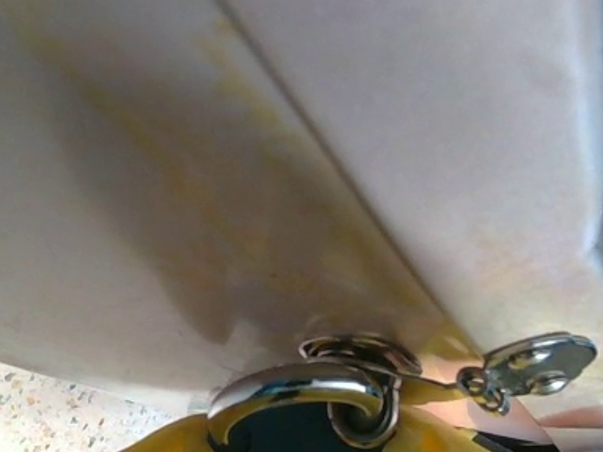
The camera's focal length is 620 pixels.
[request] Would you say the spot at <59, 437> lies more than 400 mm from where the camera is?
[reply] Nope.
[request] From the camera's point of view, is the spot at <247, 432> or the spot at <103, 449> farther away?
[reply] The spot at <103, 449>, I'd say.
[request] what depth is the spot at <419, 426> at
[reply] Close to 85 mm.
